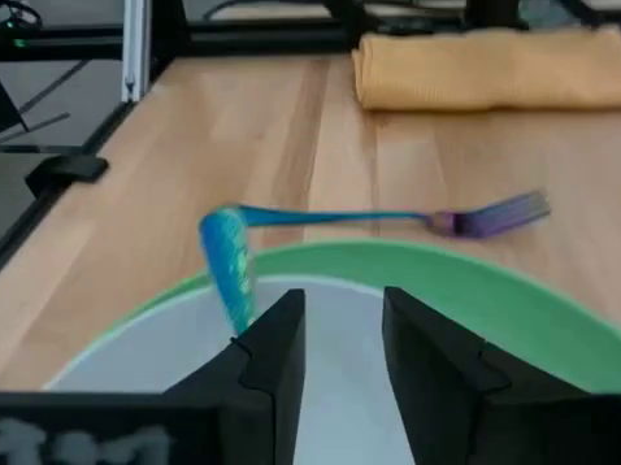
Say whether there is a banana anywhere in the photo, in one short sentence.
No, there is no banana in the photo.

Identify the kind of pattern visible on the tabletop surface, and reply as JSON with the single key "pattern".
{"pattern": "wood grain"}

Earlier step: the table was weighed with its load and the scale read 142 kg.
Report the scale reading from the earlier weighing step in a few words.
142 kg

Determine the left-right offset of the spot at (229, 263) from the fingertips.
Left 3.5 centimetres

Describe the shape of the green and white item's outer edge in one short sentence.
Its outer edge is curved, like part of a circle.

